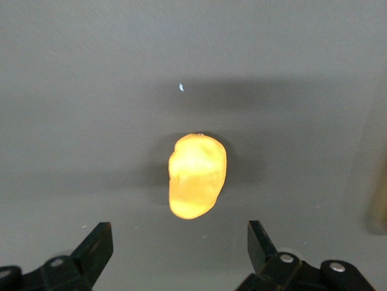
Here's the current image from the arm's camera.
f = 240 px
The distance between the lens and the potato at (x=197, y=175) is 220 mm.
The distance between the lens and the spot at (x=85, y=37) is 216 mm.
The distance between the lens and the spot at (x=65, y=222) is 297 mm.
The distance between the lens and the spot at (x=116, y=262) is 328 mm.
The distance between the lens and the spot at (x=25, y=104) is 237 mm.
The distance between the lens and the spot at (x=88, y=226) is 302 mm.
